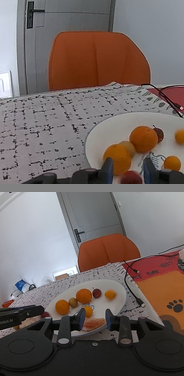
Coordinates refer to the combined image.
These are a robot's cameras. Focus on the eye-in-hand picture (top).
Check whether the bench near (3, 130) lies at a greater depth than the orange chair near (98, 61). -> No.
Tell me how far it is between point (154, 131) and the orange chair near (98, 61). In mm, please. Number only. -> 603
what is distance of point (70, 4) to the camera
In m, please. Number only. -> 1.564
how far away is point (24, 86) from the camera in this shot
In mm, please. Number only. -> 1655
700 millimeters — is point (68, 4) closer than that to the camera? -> No.
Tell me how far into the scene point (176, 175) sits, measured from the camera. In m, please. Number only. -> 0.083
